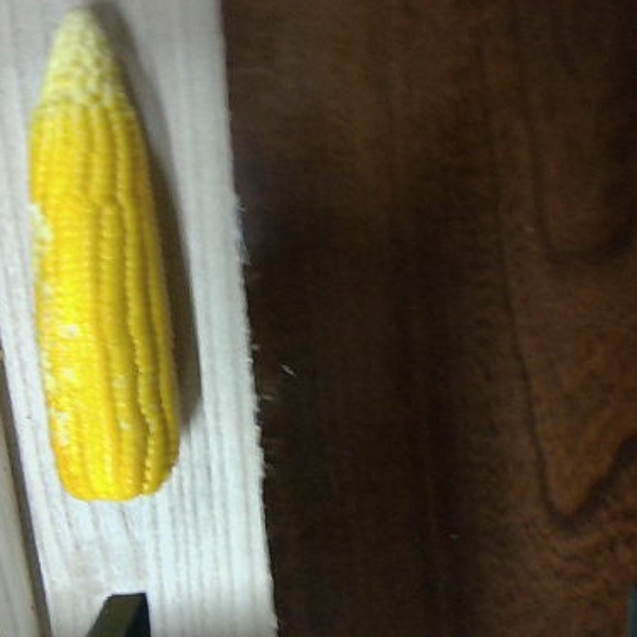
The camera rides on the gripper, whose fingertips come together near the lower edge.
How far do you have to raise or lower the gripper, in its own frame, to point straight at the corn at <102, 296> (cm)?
up 5.4

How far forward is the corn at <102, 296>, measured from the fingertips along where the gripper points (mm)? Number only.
128

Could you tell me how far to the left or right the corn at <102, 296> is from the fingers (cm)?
left 9.3

